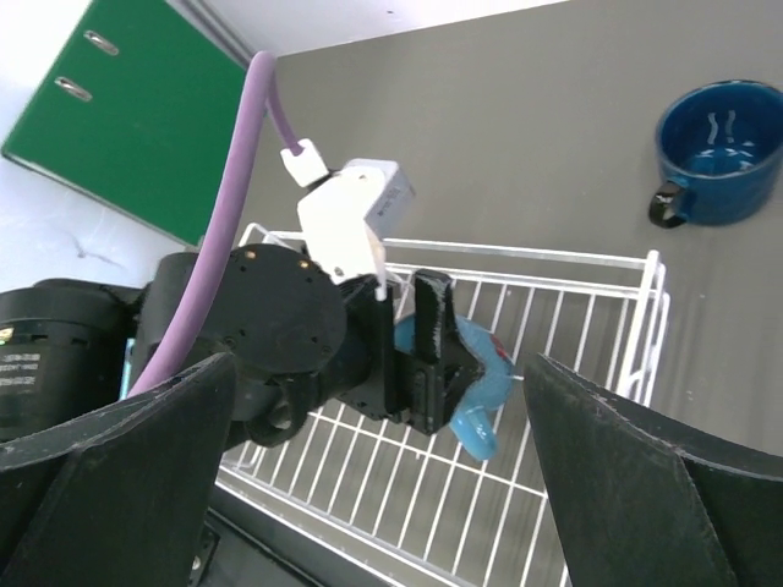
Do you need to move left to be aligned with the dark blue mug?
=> no
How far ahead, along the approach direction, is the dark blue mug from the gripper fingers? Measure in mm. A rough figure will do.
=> 287 millimeters
